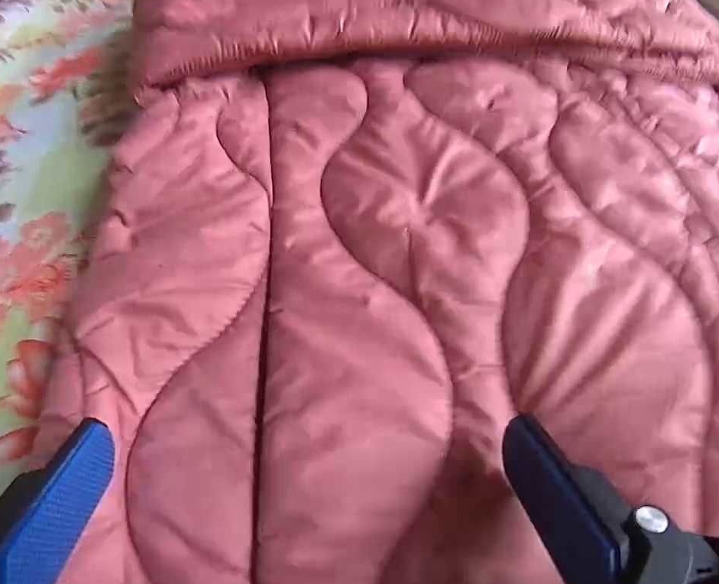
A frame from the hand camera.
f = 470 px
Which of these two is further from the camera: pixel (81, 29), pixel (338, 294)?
Pixel (81, 29).

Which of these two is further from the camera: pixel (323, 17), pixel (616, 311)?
Pixel (323, 17).

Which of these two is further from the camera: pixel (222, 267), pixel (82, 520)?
Pixel (222, 267).

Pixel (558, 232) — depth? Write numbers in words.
Seven inches.

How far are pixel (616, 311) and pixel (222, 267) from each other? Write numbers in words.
Five inches.

